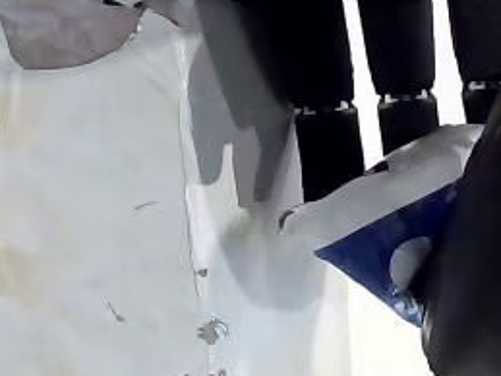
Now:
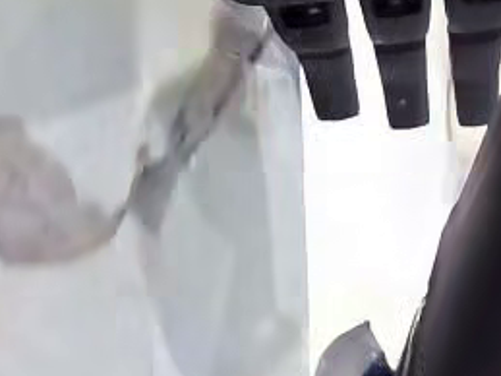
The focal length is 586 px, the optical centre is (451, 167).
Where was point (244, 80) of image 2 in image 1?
out of view
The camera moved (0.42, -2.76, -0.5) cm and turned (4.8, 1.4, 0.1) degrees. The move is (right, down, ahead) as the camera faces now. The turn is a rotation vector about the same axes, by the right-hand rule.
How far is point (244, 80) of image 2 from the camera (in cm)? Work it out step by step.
Match in image 1: out of view, so can't triangulate
Depth: about 15.7 cm
